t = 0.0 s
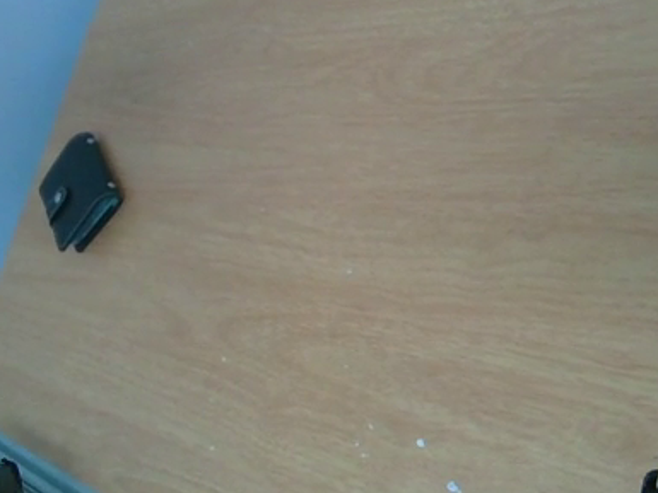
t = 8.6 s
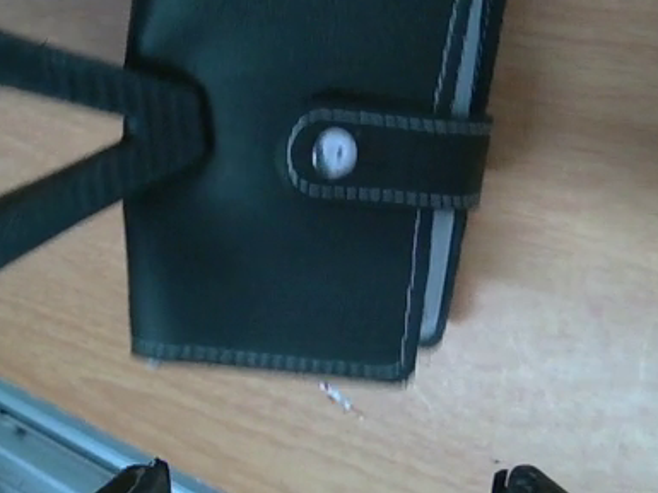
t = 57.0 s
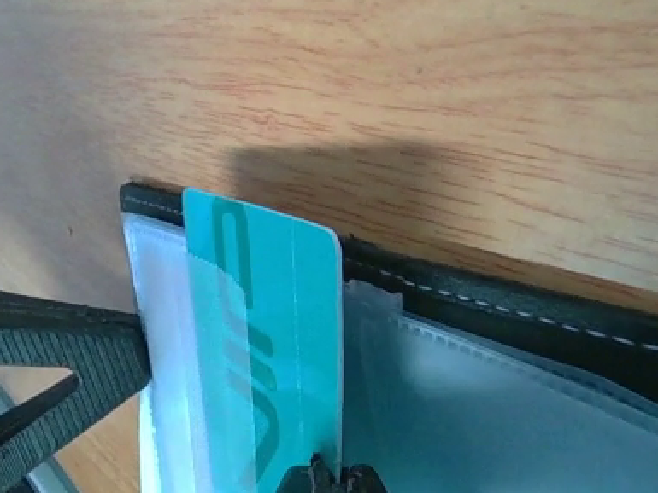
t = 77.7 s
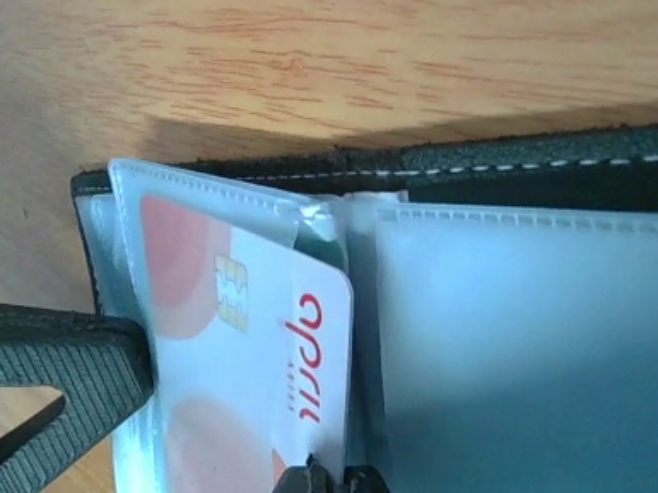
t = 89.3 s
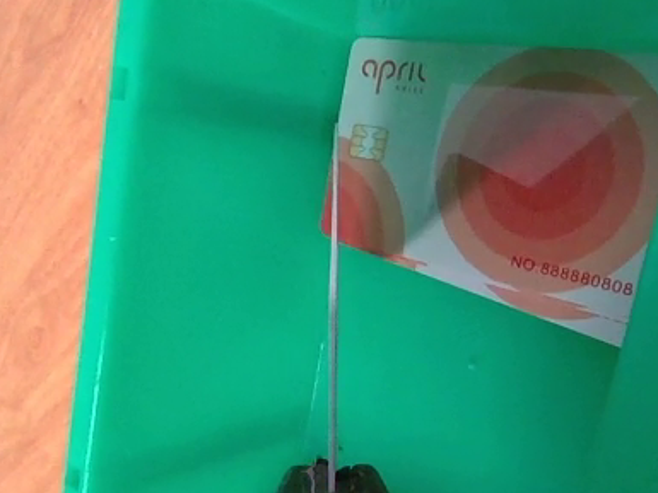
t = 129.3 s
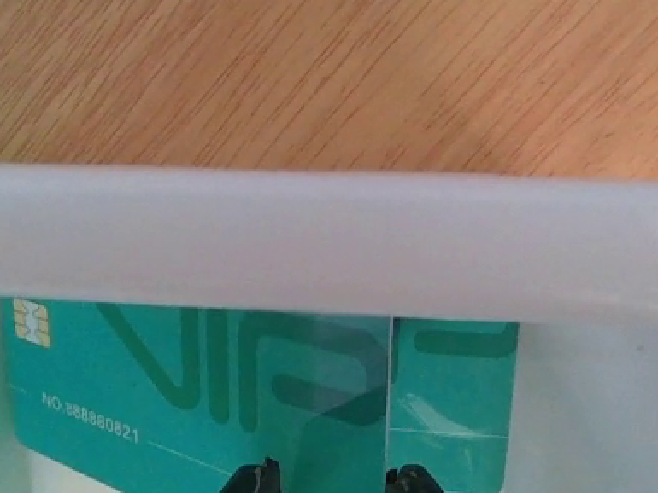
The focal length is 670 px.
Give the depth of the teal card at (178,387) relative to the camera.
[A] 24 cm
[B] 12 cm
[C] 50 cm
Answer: B
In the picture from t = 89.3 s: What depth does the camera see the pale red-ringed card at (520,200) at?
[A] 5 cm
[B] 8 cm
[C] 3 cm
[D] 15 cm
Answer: D
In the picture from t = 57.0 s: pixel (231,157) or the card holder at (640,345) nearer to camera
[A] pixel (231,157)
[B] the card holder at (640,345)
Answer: B
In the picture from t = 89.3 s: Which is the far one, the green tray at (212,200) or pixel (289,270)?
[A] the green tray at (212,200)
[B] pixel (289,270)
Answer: B
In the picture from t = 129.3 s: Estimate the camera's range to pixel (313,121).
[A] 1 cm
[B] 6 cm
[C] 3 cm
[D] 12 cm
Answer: D
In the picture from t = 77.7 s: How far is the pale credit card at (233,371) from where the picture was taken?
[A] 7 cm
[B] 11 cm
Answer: B
